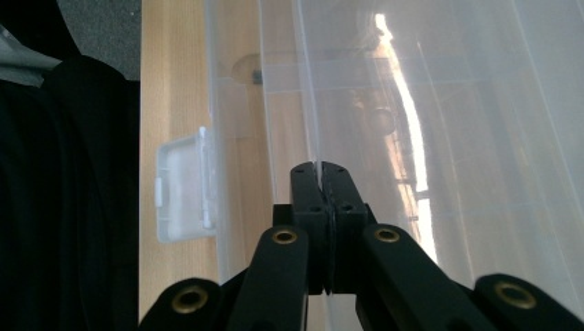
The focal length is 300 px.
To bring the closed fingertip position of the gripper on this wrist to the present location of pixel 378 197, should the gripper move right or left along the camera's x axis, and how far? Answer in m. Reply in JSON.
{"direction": "right", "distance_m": 0.059}

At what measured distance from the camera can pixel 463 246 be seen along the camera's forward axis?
0.229 m

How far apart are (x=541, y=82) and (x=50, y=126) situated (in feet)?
1.377

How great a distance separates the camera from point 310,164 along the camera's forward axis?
0.397ft

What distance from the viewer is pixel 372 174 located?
0.234 meters

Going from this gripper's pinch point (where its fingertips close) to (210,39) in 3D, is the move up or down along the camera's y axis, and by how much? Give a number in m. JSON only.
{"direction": "up", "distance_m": 0.092}

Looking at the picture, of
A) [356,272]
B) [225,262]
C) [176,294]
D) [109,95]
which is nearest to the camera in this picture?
[176,294]

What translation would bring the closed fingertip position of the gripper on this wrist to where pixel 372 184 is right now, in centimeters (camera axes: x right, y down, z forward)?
(5.4, 0.8, 12.1)

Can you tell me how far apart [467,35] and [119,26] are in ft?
3.634

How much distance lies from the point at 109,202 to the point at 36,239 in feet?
0.194

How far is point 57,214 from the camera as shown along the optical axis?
0.243m

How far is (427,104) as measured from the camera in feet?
0.780

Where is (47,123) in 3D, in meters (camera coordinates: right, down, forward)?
(-0.221, -0.038, 0.269)

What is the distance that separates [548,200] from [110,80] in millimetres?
434

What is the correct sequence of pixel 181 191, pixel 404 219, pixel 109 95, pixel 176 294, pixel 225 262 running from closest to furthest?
1. pixel 176 294
2. pixel 225 262
3. pixel 181 191
4. pixel 404 219
5. pixel 109 95

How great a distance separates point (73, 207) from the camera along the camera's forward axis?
25.1 centimetres

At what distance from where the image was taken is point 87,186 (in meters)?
0.267

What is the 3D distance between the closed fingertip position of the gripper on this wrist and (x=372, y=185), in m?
0.133

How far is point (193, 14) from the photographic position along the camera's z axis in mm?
321

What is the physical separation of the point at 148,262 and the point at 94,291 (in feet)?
0.162

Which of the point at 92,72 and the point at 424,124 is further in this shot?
the point at 92,72

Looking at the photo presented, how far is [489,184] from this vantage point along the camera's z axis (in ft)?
0.761

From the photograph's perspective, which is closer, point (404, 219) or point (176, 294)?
point (176, 294)

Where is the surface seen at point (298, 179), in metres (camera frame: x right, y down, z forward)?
(0.002, 0.005, 0.099)

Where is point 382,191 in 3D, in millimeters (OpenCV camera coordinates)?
(71, 20, 234)

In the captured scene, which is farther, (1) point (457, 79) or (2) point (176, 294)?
(1) point (457, 79)

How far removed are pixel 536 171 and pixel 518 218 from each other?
0.130 feet
